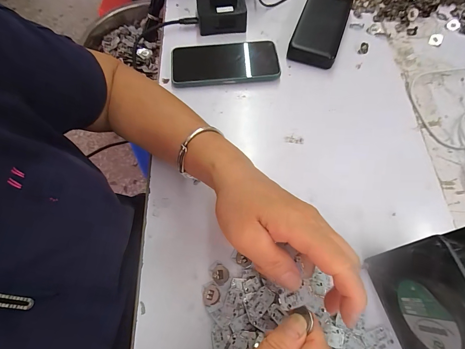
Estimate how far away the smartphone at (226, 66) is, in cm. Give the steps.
Opposite edges: (171, 68), (278, 59)
Actual span across the line of sight ≈ 16.5 cm
Span in pixels = sqrt((278 - 171)^2 + (68 - 59)^2) = 107 px
Focal length ≈ 260 px
Distance from the camera = focal length * actual span / span in pixels = 260 * 16.5 / 107 = 40.1 cm
